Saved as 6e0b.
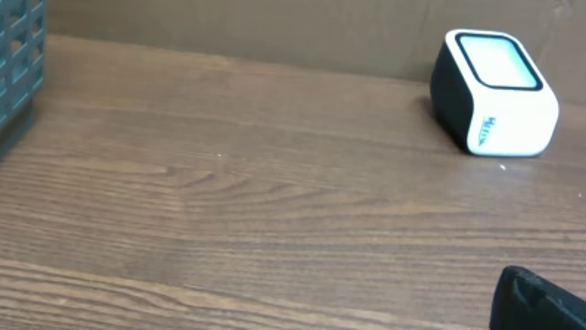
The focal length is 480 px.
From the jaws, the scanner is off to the right as seen in the photo.
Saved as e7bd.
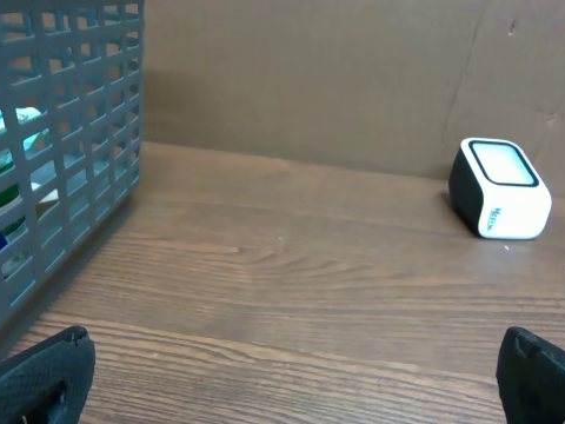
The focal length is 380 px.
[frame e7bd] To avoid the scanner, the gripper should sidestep left.
